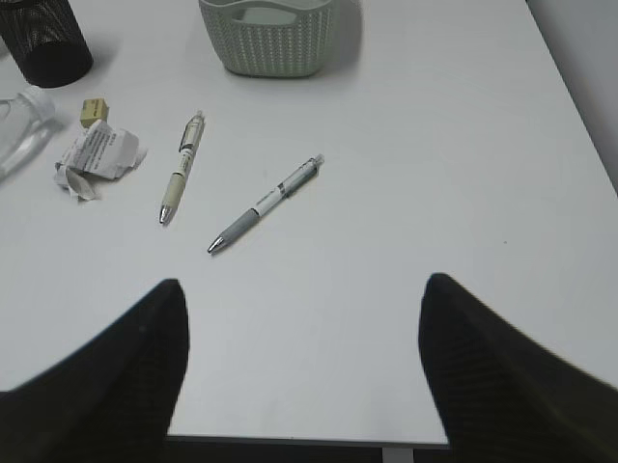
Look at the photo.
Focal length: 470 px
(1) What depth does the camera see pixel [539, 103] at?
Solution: ~19.6 in.
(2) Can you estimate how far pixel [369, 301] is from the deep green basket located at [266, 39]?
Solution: ~11.3 in.
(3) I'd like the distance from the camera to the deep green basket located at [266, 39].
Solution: ~19.0 in.
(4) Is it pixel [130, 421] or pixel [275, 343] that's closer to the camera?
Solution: Pixel [130, 421].
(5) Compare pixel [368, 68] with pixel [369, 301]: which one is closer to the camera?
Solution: Pixel [369, 301].
